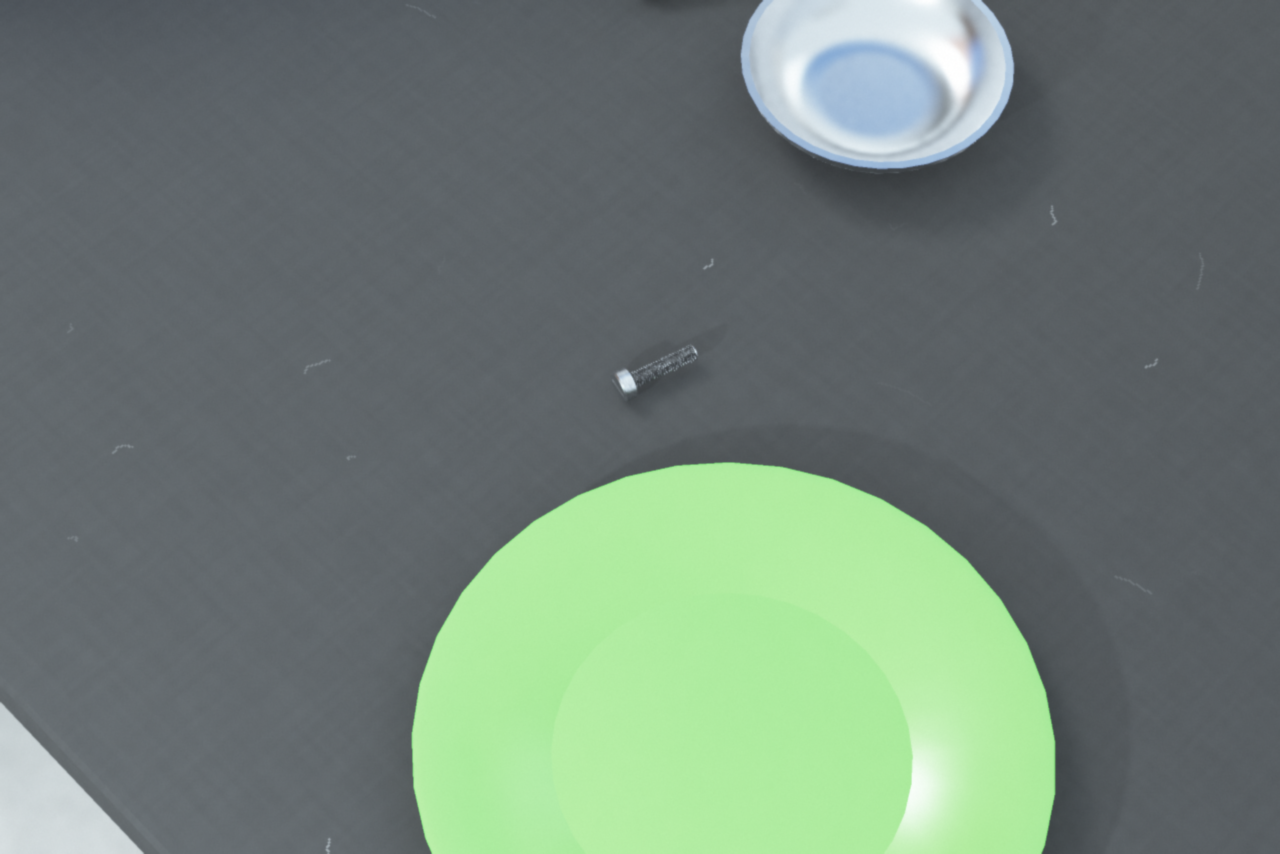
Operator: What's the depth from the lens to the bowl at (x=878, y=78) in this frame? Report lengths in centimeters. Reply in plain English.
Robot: Relative to the camera, the bowl at (x=878, y=78) sits at a depth of 91.7 cm.
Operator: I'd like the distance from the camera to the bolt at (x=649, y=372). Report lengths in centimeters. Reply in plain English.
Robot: The range from the camera to the bolt at (x=649, y=372) is 84.2 cm.
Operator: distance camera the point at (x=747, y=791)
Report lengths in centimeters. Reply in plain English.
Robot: The camera sees the point at (x=747, y=791) at a depth of 76.4 cm.
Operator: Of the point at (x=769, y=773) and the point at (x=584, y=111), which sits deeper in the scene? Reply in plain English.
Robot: When the point at (x=769, y=773) and the point at (x=584, y=111) are compared by camera distance, the farther is the point at (x=584, y=111).
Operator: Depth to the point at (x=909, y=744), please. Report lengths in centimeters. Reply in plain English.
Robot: Looking through the camera, the point at (x=909, y=744) is about 77.3 cm away.
